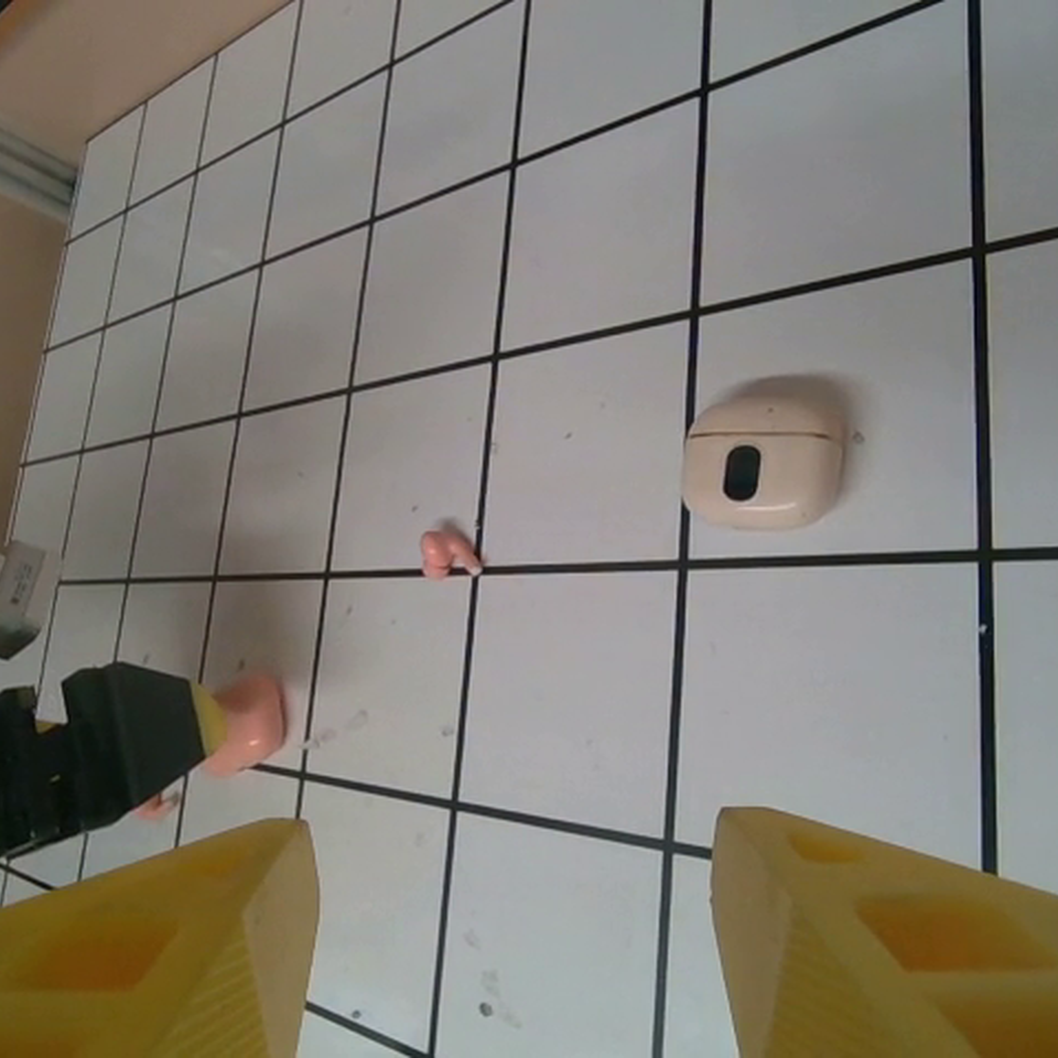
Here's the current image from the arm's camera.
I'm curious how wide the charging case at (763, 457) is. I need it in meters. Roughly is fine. 0.05 m
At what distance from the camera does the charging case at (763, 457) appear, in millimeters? 286 mm
